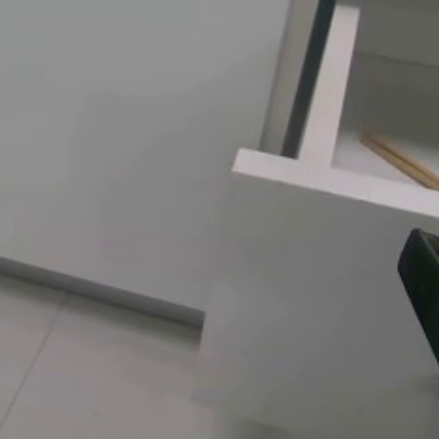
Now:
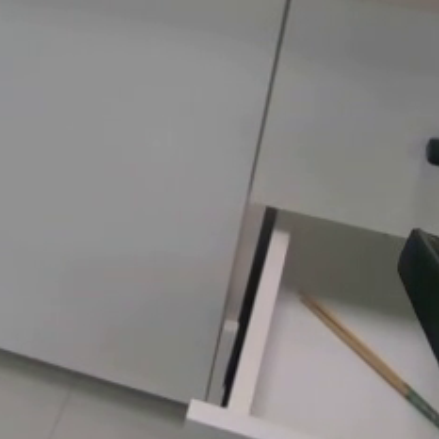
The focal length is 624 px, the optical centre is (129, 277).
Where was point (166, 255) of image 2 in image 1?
[184, 68]
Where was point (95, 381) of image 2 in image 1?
[92, 300]
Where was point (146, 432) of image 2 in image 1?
[154, 358]
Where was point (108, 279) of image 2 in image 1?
[106, 122]
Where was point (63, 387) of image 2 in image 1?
[53, 307]
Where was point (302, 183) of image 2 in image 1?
out of view
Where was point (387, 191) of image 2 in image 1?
out of view
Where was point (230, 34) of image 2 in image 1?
out of view
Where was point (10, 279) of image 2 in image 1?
out of view
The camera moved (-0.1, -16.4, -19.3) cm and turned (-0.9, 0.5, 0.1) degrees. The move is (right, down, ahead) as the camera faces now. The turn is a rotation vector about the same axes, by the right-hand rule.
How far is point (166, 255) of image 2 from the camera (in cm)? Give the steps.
Match in image 1: (184, 68)
Lens distortion: small
Without the rotation = (184, 68) rotated by (0.9, -0.5, -0.1) degrees = (178, 57)
Disparity in y = 57 - 255 = -198 px
Pixels from centre = 57 - 277 = -220 px
Depth = (focal length * move down - pixels from centre * move ahead) / disparity = (624 * (-16.4) - (-220) * (-19.3)) / (-198) = (-10233.6 - 4246) / (-198) = -14479.6 / (-198) = 73.1 cm
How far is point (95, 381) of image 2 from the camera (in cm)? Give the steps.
Match in image 1: (92, 300)
Lens distortion: small
Without the rotation = (92, 300) rotated by (0.9, -0.5, -0.1) degrees = (87, 290)
Disparity in y = 290 - 381 = -91 px
Pixels from centre = 290 - 277 = 13 px
Depth = (focal length * move down - pixels from centre * move ahead) / disparity = (624 * (-16.4) - 13 * (-19.3)) / (-91) = (-10233.6 - (-250.9)) / (-91) = -9982.7 / (-91) = 109.7 cm
